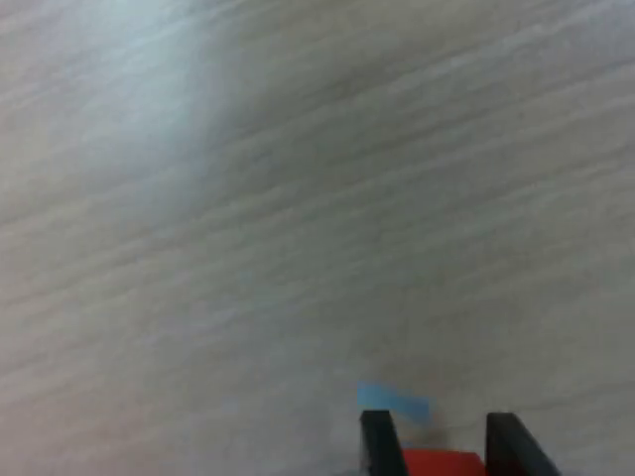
Input: what is distance of the surface at x=412, y=263 to the camera
[centimeters] Roughly is fine. Reply in plain English.
Output: It's roughly 18 cm from the lens.
Input: I'm checking: the surface at x=426, y=354 further than 12 cm from the camera?
Output: yes
Input: Under 34 cm from the camera, the surface at x=314, y=449?
Output: yes
Input: Tell me the distance from the viewpoint to the surface at x=175, y=289. [centimeters] Roughly is fine. Reply in plain English.
Output: Roughly 19 cm.
